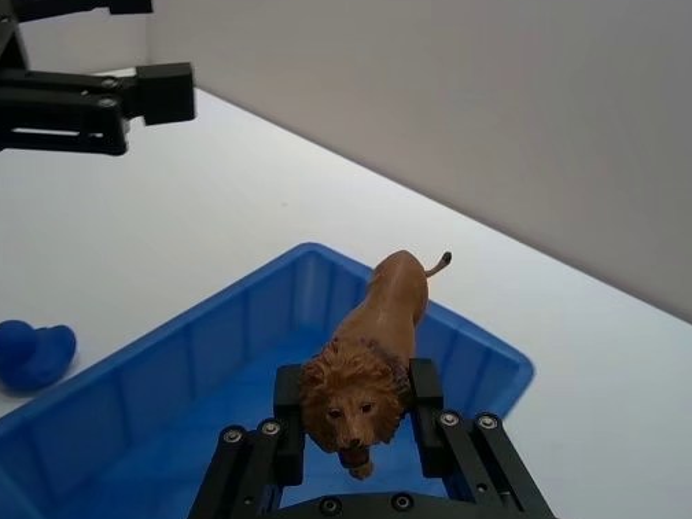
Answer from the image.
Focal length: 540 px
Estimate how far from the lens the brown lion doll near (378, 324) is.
Its depth is about 17.2 centimetres.
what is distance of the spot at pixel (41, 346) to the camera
The camera is 34.4 centimetres from the spot at pixel (41, 346).
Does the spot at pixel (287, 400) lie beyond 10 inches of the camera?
No
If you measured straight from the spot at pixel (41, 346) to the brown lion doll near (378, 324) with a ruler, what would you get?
The distance is about 27.0 centimetres.
